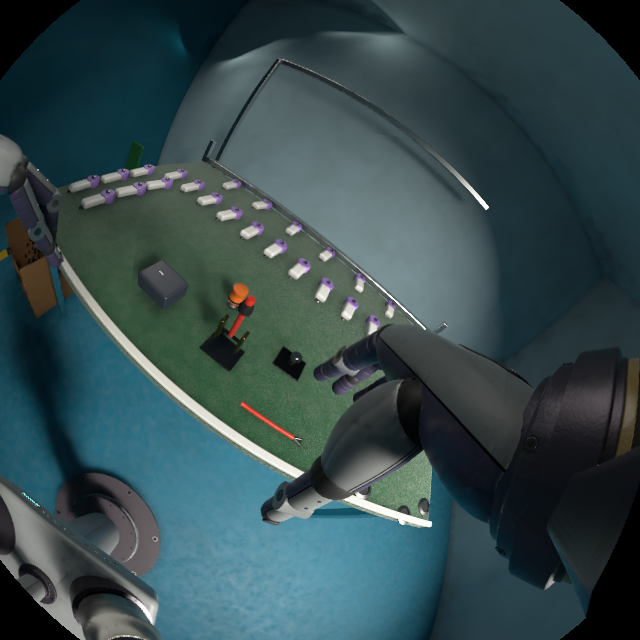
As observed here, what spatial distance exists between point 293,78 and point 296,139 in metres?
0.717

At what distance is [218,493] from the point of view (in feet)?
3.089

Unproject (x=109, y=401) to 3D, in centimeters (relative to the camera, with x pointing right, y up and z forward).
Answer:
(-109.6, -42.4, 86.5)

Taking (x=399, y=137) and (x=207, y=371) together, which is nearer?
(x=207, y=371)

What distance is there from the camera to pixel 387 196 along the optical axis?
6.486ft

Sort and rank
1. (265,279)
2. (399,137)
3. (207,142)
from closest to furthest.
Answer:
(265,279)
(399,137)
(207,142)

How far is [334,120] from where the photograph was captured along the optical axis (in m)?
1.694

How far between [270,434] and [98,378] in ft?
3.623

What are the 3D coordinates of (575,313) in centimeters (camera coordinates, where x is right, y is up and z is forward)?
(299.1, 7.6, 167.4)

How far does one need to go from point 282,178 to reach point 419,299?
191.4 cm

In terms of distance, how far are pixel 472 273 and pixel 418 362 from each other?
2562 millimetres

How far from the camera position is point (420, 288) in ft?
7.739

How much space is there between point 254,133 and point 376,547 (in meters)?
3.788

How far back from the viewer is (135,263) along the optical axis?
615 mm

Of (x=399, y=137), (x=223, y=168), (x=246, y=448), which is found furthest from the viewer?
(x=399, y=137)

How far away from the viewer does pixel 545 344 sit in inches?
76.63

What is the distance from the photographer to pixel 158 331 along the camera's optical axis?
21.86 inches

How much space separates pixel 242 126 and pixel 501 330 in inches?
145.57

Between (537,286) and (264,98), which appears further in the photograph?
(537,286)

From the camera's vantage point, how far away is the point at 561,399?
0.031 meters

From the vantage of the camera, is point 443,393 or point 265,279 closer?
point 443,393

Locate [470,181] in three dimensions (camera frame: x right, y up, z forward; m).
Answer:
(1.370, 1.261, 1.640)

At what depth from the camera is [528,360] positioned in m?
2.083
